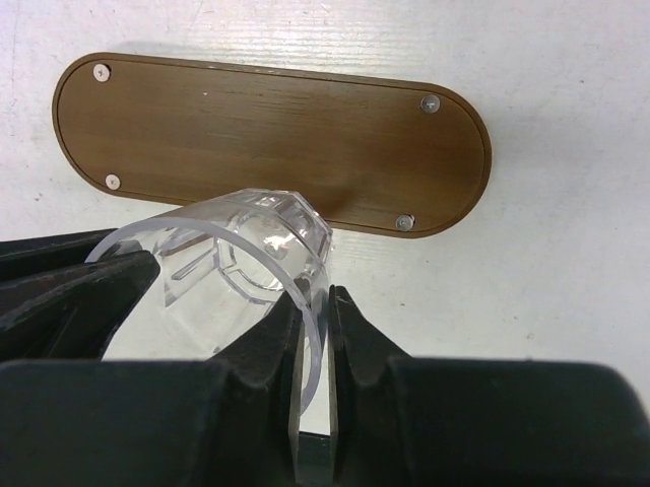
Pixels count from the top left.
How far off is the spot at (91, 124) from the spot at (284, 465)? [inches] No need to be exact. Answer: They're about 12 inches apart.
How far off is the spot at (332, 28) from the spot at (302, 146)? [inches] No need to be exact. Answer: They're about 3 inches apart.
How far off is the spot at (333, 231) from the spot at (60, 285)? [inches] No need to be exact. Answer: They're about 9 inches apart.
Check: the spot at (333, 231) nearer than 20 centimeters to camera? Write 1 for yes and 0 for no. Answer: 0
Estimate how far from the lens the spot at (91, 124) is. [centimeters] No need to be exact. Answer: Its depth is about 29 centimeters.
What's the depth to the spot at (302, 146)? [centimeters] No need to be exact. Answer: Looks like 27 centimeters.
